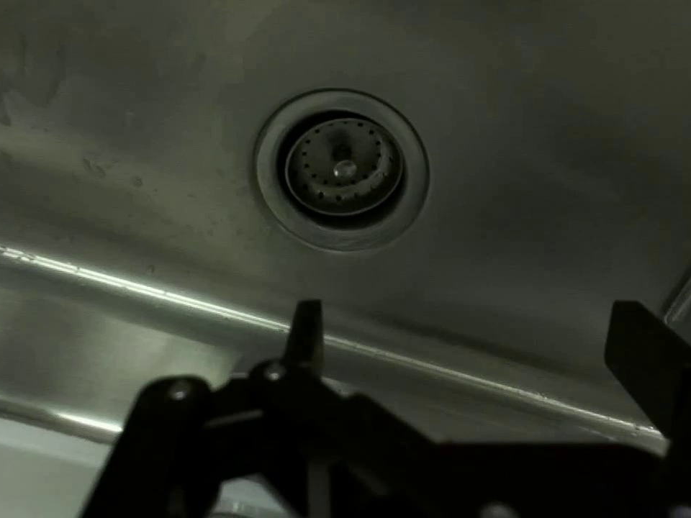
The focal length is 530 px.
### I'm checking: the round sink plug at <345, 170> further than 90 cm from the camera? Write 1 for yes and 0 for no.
0

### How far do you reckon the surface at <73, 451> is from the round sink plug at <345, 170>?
23.7 cm.

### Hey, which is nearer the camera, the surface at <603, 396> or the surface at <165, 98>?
The surface at <165, 98>.

